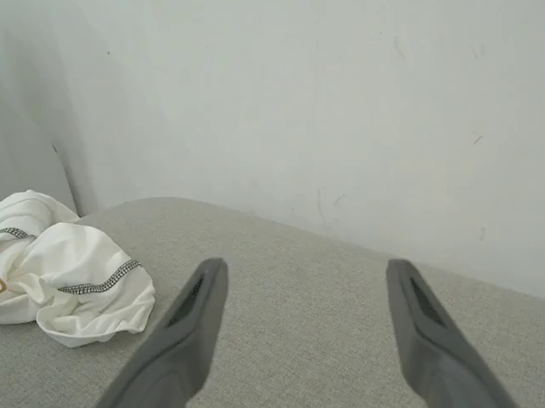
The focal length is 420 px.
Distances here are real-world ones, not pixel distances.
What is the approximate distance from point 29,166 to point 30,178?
31mm

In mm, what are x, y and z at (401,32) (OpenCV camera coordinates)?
(162, -216, 516)

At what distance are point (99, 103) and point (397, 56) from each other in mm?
735

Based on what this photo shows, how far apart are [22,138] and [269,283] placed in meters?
0.912

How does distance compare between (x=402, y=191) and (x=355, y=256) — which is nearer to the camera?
(x=355, y=256)

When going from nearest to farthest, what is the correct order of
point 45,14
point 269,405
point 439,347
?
1. point 439,347
2. point 269,405
3. point 45,14

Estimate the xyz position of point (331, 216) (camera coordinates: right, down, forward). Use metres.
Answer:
(0.100, 0.022, 0.697)

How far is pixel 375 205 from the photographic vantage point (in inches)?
24.88

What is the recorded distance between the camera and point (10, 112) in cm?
101.7

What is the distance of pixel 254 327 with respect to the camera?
340 mm

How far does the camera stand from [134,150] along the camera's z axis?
99.1 centimetres

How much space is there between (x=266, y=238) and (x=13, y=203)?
262 mm

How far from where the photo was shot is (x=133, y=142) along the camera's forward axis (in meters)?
0.981

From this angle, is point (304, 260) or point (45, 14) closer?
point (304, 260)

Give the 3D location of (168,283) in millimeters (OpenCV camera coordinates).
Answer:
(-100, 78, 411)

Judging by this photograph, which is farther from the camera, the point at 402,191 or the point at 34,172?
the point at 34,172

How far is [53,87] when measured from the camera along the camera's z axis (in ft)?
3.645

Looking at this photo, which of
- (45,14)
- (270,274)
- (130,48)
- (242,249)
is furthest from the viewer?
(45,14)

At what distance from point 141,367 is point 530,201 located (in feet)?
1.756

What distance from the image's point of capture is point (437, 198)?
563 mm

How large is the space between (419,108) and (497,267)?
0.799 ft

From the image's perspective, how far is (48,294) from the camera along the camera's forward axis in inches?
13.81

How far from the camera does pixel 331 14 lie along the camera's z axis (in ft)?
1.864
